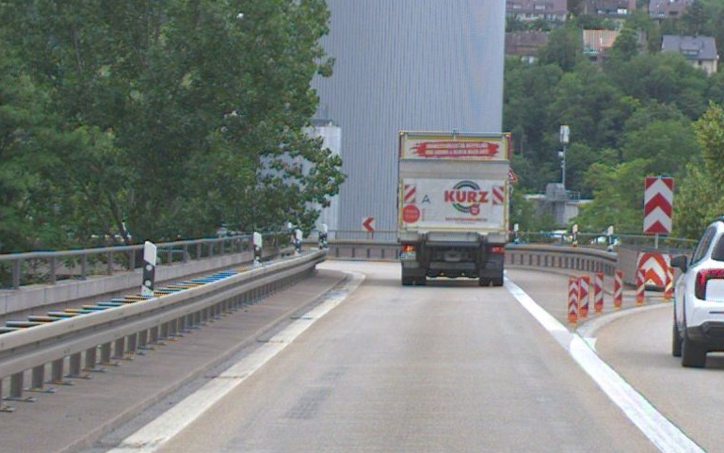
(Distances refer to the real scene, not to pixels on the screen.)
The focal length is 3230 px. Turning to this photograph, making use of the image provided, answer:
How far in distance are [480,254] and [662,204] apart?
5.15 meters

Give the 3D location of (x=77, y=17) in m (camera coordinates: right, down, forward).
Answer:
(-6.97, -5.10, 79.60)

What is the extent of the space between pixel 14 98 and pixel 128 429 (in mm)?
55131

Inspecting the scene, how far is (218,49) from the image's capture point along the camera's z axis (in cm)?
7786

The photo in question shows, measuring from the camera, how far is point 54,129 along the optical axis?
255 feet

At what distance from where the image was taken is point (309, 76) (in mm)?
79113

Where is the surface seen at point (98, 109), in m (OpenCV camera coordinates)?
(-6.42, -2.83, 79.04)

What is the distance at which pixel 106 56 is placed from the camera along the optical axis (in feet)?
256

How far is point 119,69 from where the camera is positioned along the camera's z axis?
79.2 m

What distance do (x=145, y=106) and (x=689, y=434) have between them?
182 ft

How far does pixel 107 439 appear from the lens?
2202cm

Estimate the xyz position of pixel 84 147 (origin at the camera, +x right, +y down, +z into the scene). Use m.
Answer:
(-6.65, -1.87, 77.73)

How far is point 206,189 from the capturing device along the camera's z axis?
79.4 meters

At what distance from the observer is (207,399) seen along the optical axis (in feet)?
93.2

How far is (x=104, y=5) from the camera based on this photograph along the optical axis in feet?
260
